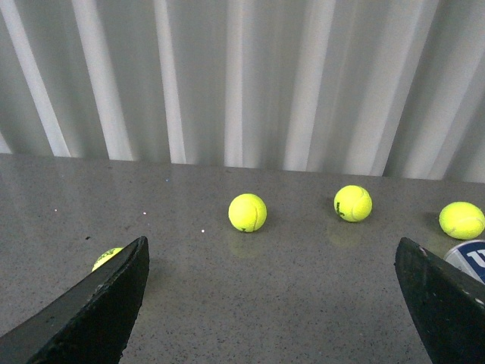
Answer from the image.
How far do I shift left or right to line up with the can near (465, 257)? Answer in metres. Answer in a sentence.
Measured sideways from the fingers, the position of the can near (465, 257) is 0.236 m to the right.
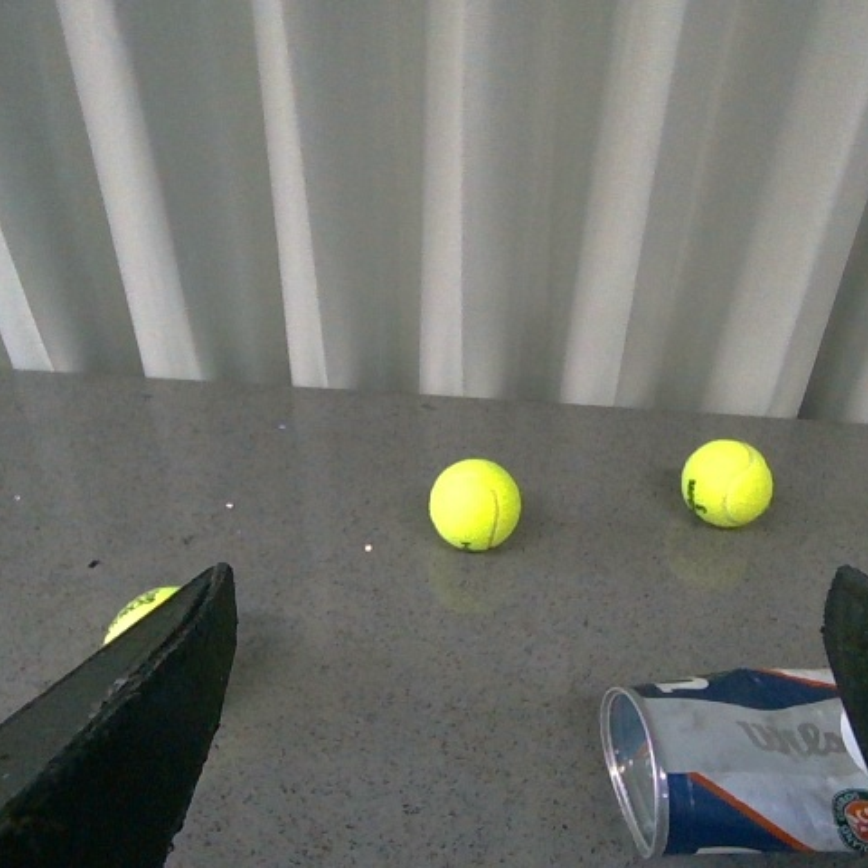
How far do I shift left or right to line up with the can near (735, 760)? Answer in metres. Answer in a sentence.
Measured sideways from the fingers, the position of the can near (735, 760) is 0.109 m to the right.
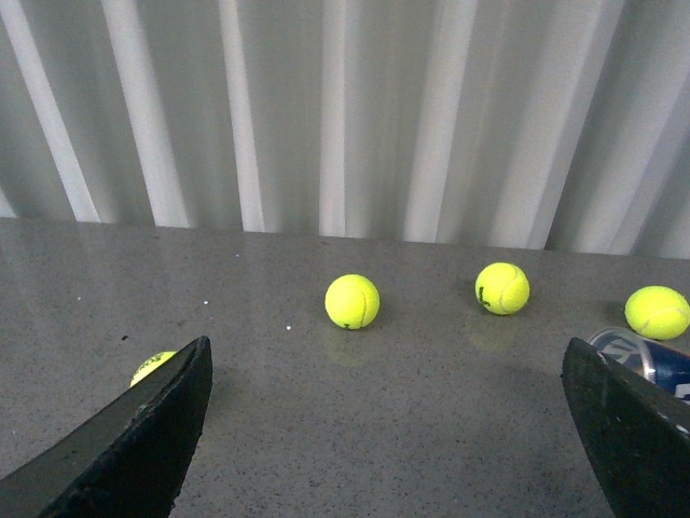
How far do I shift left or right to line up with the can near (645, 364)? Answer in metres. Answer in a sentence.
Measured sideways from the fingers, the position of the can near (645, 364) is 0.225 m to the right.
